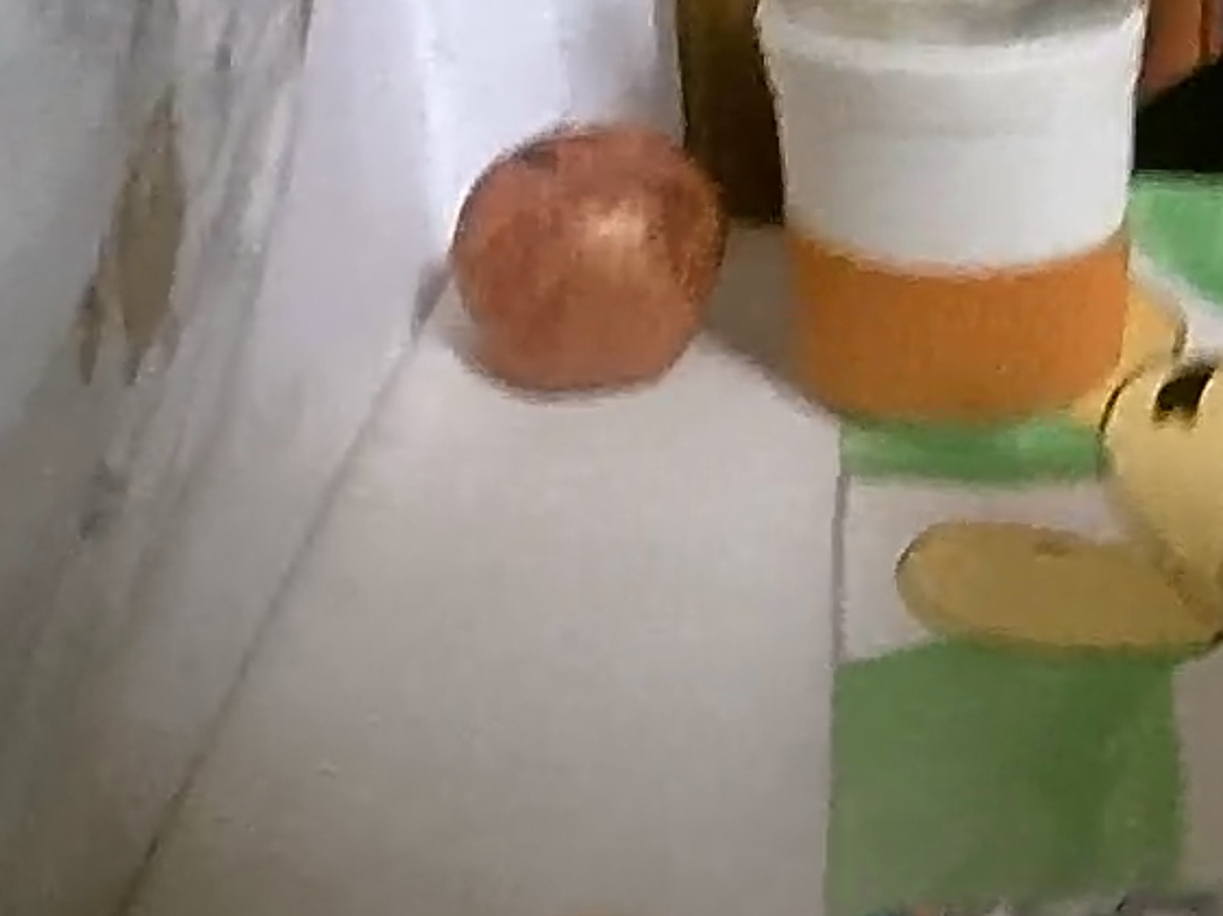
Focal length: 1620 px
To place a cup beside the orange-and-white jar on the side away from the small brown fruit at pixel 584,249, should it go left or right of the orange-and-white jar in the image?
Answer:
right
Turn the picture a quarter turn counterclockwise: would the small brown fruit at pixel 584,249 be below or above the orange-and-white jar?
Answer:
below
